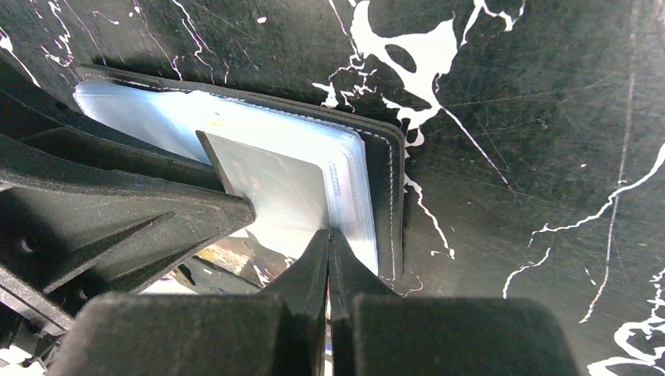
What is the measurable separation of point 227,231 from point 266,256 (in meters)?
0.090

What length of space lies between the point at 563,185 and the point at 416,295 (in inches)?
4.34

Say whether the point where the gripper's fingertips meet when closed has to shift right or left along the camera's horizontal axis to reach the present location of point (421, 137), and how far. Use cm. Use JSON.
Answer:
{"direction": "right", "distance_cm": 2.9}

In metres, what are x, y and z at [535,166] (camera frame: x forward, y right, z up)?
(0.093, 0.056, 0.007)

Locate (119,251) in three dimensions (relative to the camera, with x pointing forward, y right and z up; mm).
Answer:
(137, -87, -25)

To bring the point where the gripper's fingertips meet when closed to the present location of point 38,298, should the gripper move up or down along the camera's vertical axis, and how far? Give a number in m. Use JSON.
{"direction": "down", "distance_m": 0.018}

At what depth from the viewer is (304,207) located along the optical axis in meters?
0.138

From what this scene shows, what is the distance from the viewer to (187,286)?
0.464m

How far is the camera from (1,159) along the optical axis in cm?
9.7

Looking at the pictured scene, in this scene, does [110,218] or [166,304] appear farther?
[110,218]

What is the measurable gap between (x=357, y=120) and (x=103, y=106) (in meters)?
0.124

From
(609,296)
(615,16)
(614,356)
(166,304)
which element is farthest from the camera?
(614,356)

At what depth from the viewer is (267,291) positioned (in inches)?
3.19

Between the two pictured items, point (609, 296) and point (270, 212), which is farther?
point (270, 212)

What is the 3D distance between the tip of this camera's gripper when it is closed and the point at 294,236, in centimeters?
2.2

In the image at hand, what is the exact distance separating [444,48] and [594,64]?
0.102ft

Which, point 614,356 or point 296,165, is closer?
point 296,165

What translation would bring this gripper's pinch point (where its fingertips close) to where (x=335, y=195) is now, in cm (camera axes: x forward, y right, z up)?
(-2.7, 0.3, 1.8)

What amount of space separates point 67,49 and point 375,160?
16.0 centimetres

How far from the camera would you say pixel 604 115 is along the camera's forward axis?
76 millimetres

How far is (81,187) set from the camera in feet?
0.361

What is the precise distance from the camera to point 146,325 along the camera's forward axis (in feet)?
0.104

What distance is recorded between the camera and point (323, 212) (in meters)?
0.134

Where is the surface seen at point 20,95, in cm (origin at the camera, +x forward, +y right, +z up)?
(12.1, -11.2, 3.5)

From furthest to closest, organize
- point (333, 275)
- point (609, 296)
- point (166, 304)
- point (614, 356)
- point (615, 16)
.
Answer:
point (614, 356)
point (609, 296)
point (333, 275)
point (615, 16)
point (166, 304)

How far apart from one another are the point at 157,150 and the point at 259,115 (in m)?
0.059

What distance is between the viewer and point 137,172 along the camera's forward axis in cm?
14.3
